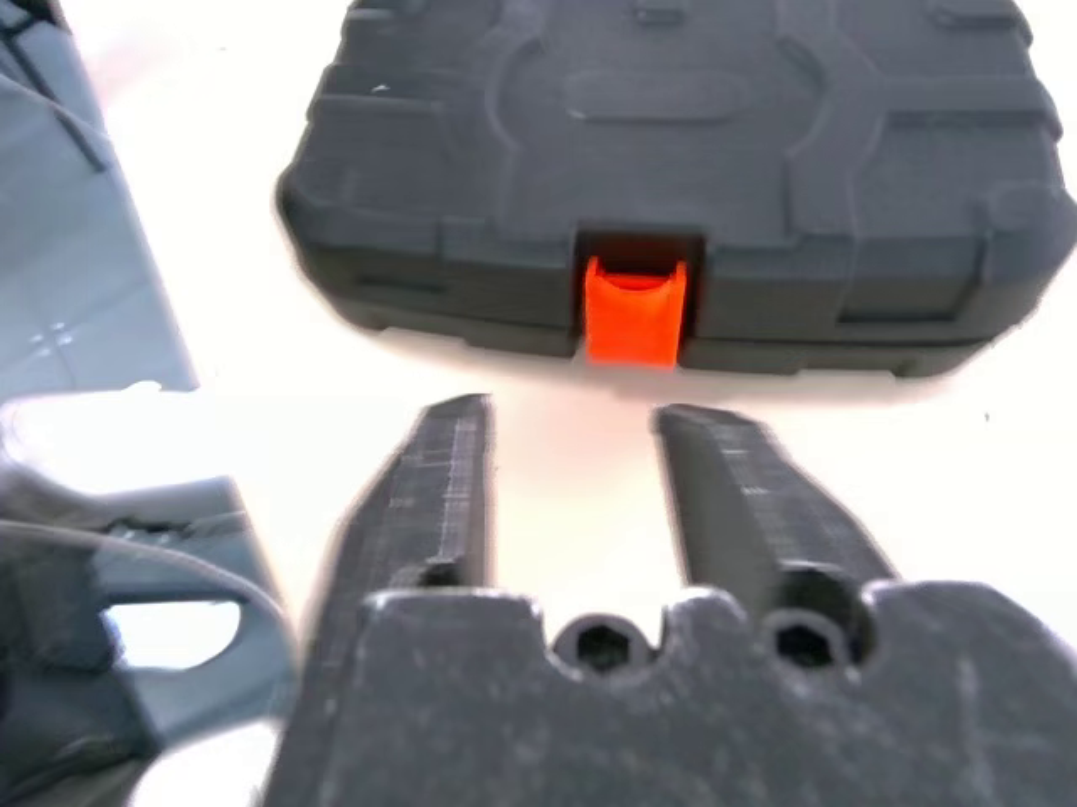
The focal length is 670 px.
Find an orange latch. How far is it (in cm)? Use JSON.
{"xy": [633, 311], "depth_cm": 19.0}
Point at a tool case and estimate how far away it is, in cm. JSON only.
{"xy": [761, 185], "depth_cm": 18.8}
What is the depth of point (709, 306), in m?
0.191
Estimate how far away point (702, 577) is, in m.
0.083
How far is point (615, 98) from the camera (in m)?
0.209
